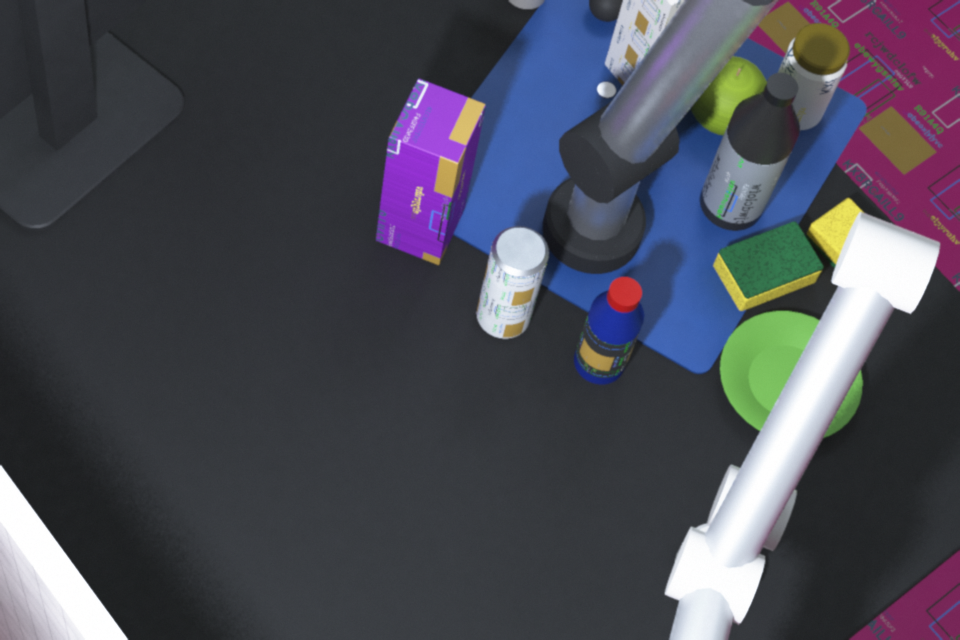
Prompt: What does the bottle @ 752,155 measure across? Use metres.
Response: Roughly 0.07 m.

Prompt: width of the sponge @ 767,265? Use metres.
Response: About 0.06 m.

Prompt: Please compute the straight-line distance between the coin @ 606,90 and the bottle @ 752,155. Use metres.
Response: That's roughly 0.24 m.

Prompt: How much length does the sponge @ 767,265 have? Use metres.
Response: Roughly 0.10 m at its longest.

